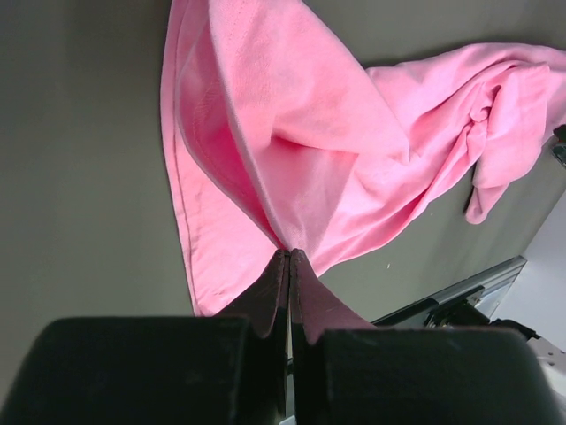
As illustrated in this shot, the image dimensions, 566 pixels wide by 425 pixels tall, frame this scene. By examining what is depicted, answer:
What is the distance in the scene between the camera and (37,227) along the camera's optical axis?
0.647 feet

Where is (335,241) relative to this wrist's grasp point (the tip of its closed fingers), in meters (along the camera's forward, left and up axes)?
(0.207, -0.049, -0.010)

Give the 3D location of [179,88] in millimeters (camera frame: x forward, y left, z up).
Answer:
(183, 57, 66)

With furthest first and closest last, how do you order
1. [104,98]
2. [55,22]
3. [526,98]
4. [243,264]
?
[526,98] → [243,264] → [104,98] → [55,22]

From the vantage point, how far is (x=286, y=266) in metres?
0.12

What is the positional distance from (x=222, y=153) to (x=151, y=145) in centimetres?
5.2

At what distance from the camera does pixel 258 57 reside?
18.9 cm

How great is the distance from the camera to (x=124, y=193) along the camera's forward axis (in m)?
0.21

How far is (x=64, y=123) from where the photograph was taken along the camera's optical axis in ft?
0.58

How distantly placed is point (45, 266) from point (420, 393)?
244 mm

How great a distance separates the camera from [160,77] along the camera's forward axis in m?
0.19

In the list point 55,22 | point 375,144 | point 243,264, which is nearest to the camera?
point 55,22

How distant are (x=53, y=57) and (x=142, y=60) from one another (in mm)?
40

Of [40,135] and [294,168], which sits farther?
[294,168]

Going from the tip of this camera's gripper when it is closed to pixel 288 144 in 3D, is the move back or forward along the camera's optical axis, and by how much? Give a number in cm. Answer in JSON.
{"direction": "forward", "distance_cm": 8.7}

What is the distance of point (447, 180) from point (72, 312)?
1.262 feet

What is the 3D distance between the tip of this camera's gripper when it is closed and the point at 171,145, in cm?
11.4

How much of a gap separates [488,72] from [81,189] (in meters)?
0.35

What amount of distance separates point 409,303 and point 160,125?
20.63 inches

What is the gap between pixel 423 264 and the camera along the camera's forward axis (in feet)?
1.75

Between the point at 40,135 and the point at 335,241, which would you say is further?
the point at 335,241

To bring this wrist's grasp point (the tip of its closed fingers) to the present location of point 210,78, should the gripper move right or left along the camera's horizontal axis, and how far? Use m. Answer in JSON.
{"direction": "left", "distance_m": 0.042}

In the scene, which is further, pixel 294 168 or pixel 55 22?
pixel 294 168

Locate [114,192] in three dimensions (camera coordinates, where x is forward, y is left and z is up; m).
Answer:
(0.211, 0.106, 0.013)

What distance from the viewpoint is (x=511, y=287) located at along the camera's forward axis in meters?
0.92

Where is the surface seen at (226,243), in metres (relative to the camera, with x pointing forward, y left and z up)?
(0.281, 0.049, -0.025)

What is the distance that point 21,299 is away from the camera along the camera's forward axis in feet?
0.70
